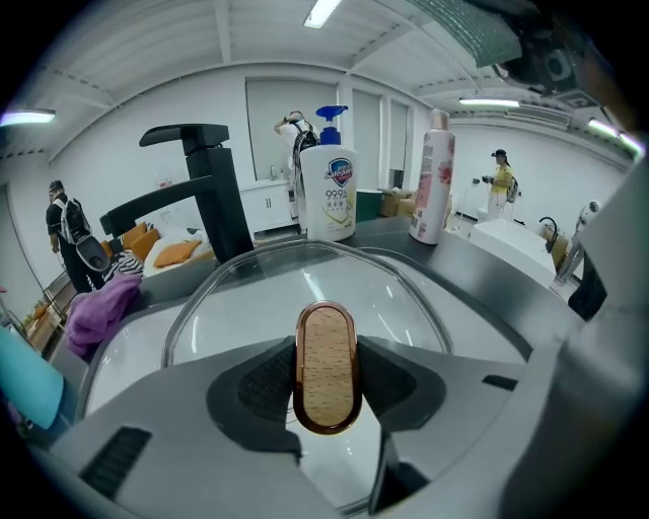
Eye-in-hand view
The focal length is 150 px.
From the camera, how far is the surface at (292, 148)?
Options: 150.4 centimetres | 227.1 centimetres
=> 150.4 centimetres
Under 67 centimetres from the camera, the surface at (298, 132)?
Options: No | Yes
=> No
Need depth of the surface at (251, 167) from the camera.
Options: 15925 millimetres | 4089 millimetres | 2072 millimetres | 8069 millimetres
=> 2072 millimetres
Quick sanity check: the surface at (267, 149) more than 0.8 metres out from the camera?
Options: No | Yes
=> Yes
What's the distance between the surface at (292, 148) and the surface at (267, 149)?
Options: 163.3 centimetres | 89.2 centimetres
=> 89.2 centimetres
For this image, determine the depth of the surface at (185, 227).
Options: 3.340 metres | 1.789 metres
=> 1.789 metres
